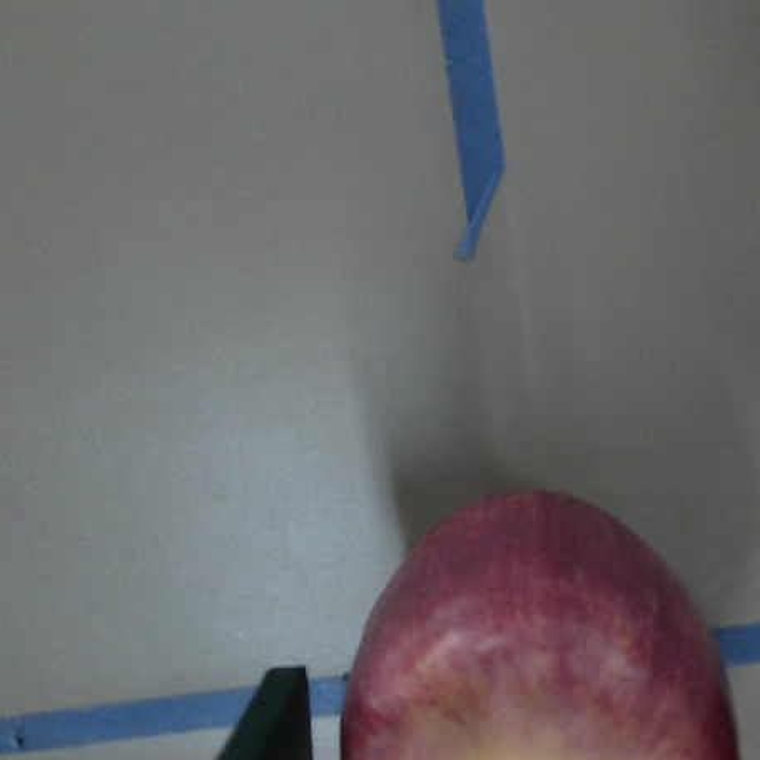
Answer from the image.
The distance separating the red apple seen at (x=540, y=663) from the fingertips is 4.5cm.
